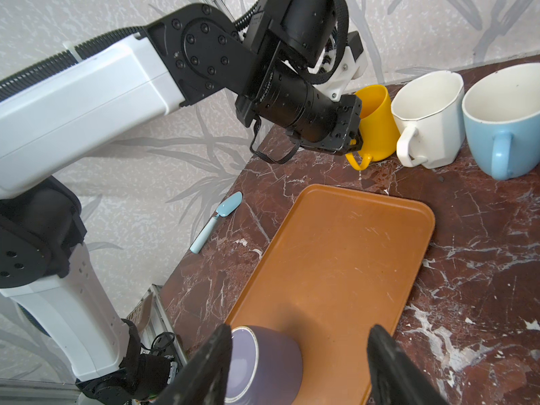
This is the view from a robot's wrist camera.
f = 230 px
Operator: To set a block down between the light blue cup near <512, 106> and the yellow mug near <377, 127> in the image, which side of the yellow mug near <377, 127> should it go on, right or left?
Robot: Right.
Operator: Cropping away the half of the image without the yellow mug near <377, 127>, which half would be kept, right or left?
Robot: Right.
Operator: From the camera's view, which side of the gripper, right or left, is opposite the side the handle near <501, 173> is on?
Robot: Left.
